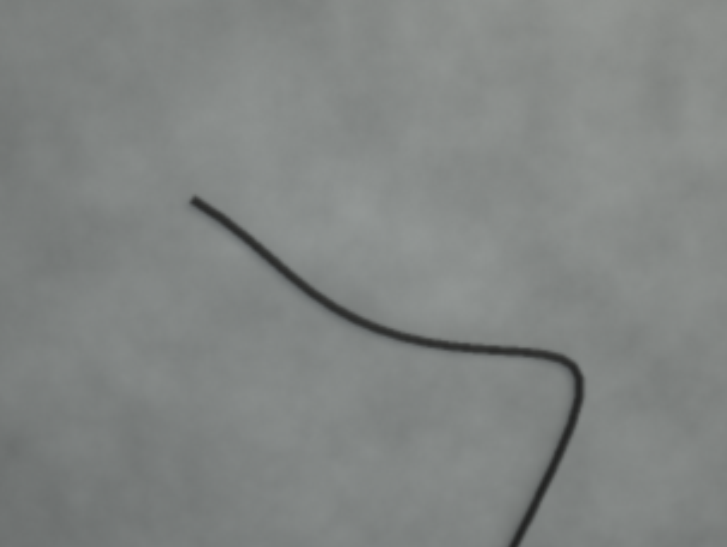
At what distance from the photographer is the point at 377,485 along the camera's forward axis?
36.6cm

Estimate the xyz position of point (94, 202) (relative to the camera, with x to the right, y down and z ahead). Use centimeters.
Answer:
(-12.8, -3.4, 33.5)

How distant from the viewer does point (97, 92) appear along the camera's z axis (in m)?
0.326

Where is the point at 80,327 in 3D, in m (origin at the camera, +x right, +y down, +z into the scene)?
(-0.139, 0.026, 0.345)

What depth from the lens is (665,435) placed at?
369 millimetres

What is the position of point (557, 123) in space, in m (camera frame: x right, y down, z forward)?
(0.091, -0.071, 0.340)

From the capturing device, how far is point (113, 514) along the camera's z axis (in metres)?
0.362

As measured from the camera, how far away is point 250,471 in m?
0.361

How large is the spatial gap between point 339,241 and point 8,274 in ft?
0.526

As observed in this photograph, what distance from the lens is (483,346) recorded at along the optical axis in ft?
1.157

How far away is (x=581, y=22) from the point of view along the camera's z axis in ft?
1.091

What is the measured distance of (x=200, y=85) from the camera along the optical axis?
0.328 meters

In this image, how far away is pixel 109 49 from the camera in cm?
32.4
